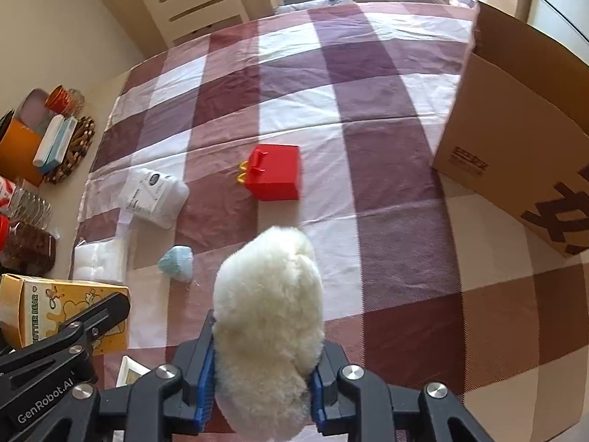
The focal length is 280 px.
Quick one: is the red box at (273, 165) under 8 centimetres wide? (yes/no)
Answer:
yes
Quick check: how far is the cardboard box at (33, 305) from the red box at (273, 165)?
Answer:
The distance is about 24.5 centimetres.
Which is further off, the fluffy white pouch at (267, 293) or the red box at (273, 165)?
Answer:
That's the red box.
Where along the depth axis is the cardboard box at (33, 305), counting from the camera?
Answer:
Looks like 10.9 centimetres.
